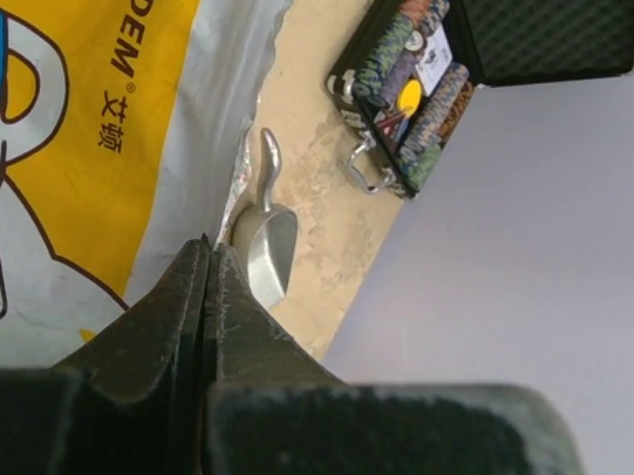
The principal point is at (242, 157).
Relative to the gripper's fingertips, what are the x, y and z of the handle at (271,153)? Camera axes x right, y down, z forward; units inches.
1.4, -1.1, 16.7
